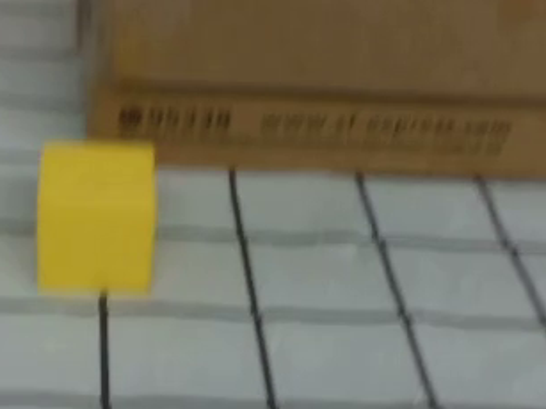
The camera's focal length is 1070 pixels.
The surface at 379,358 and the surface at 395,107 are 109 mm apart.
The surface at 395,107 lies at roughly 418 mm from the camera.
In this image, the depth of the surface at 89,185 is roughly 343 mm.
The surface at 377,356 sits 354 mm from the camera.
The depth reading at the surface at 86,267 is 352 mm.
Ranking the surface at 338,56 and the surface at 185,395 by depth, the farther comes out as the surface at 338,56.
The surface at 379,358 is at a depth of 354 mm.
